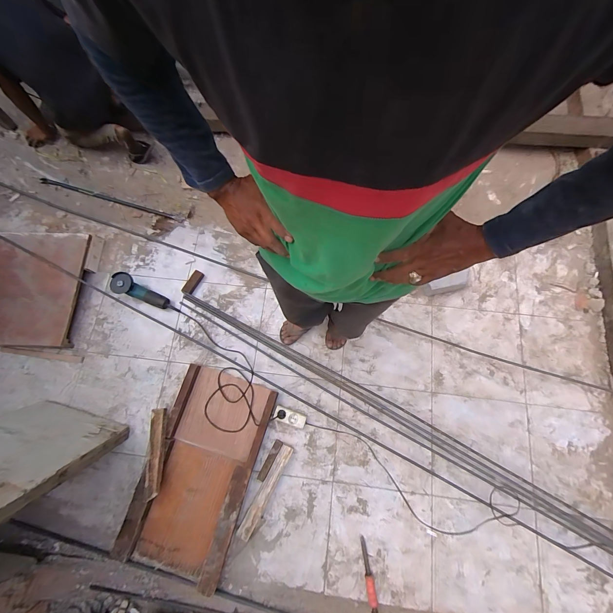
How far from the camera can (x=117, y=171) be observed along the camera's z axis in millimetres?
1612

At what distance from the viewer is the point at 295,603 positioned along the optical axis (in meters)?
1.115

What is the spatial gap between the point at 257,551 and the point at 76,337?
4.097ft

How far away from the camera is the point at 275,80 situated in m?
0.185

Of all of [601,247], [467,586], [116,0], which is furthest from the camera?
[601,247]

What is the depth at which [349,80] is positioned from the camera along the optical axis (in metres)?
0.169

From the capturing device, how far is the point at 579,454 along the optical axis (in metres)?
1.218

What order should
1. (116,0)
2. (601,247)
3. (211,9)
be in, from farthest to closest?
1. (601,247)
2. (116,0)
3. (211,9)

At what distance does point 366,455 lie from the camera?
1.222 meters

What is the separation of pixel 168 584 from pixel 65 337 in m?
1.140

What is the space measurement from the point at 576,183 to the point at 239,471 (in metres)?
1.318

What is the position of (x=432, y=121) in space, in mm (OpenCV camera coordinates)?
(81, -118, 185)

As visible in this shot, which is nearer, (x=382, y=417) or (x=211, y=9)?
(x=211, y=9)

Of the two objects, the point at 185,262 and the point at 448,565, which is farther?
the point at 185,262

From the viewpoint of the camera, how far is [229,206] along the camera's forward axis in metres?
0.479

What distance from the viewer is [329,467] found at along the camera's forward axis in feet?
3.976

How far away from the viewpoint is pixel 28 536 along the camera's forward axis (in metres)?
1.152

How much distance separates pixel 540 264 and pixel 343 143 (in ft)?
5.544

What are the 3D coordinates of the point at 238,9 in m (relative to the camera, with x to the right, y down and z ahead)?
(-0.039, -0.168, 0.163)

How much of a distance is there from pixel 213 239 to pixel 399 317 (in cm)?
102.1

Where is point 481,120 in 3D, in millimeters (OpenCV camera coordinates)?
(114, -121, 188)

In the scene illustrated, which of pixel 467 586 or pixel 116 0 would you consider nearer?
pixel 116 0

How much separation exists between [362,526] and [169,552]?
771 mm
